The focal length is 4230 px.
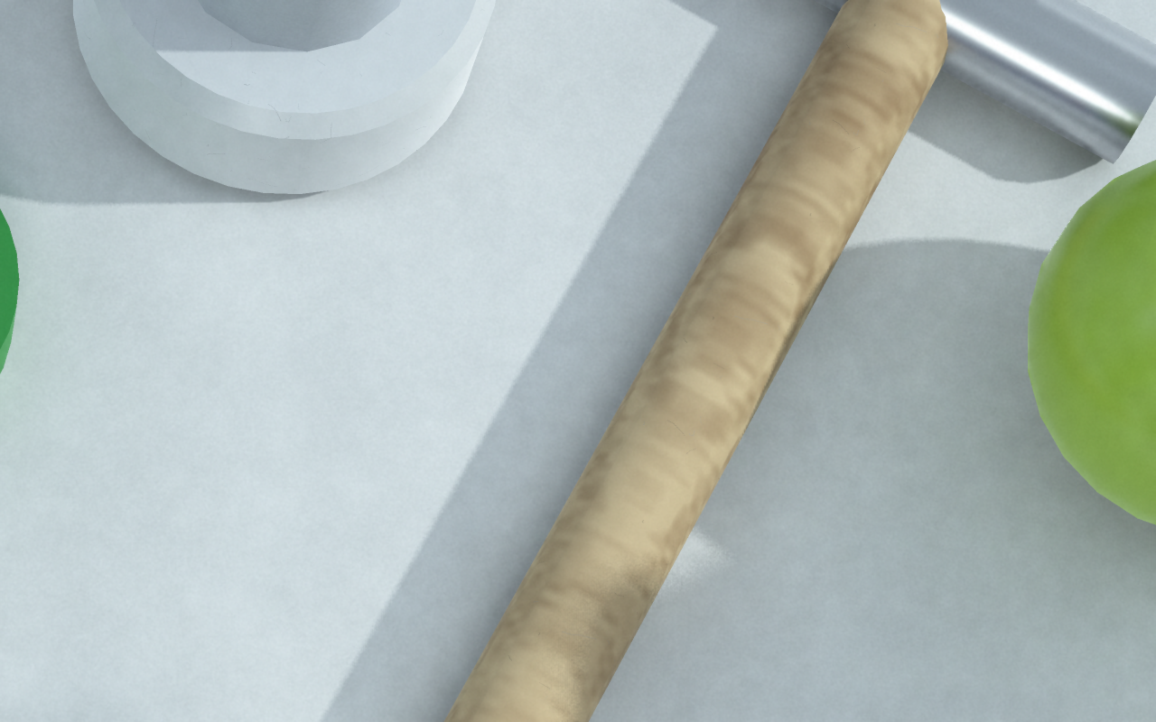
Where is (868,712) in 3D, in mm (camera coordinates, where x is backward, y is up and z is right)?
(-861, -72, 59)

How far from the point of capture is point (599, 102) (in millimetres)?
902

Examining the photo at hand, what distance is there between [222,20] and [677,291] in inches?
4.46

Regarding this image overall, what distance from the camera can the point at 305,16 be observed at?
2.758ft

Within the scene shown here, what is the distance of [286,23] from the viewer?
844 mm

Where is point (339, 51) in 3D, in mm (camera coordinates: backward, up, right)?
(-856, 63, -48)

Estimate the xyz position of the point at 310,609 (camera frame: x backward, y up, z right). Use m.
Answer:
(-0.847, -0.050, -0.054)

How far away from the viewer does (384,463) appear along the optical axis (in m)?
0.862

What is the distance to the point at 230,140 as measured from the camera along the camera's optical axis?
0.855 m

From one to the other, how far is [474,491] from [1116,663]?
138 mm

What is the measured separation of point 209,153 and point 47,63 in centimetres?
4.5

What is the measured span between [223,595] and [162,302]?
2.52 inches

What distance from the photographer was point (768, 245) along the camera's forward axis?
0.868 meters

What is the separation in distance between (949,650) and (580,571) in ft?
0.281

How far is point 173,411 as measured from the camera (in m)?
0.858

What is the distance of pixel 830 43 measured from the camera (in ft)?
2.937

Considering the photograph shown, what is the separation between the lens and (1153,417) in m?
0.834

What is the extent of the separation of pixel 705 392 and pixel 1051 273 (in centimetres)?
7.4

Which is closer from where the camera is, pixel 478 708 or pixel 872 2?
pixel 478 708
